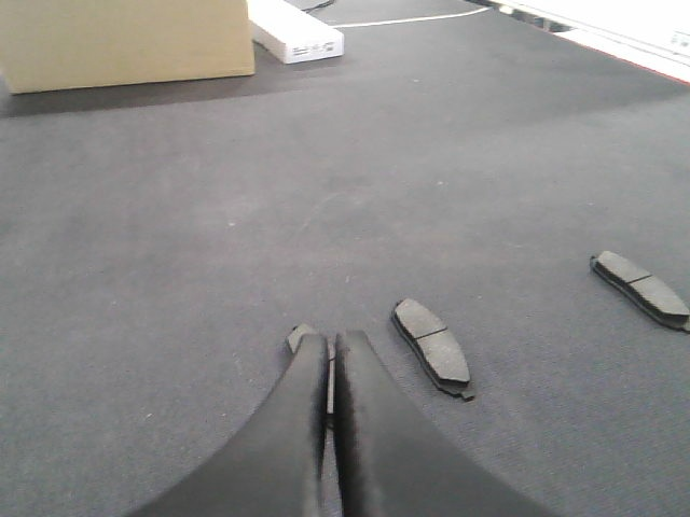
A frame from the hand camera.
depth to the spot at pixel [274, 195] = 67.4 centimetres.
measured depth of the spot at pixel [90, 318] = 49.1 centimetres.
the spot at pixel [166, 296] depth from viewpoint = 51.4 centimetres.
camera-to-spot at pixel [626, 333] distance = 46.6 centimetres.
farther one between the spot at pixel [293, 296] and the spot at pixel [343, 79] = The spot at pixel [343, 79].
